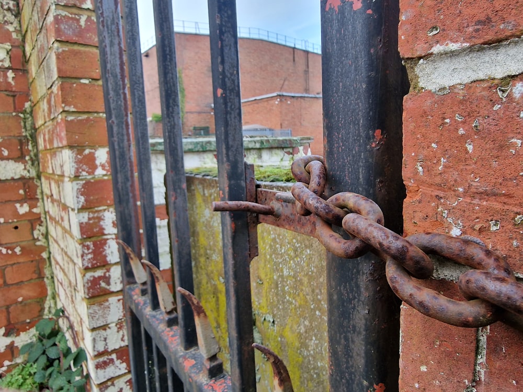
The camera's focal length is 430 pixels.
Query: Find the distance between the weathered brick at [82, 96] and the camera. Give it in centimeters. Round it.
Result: 106
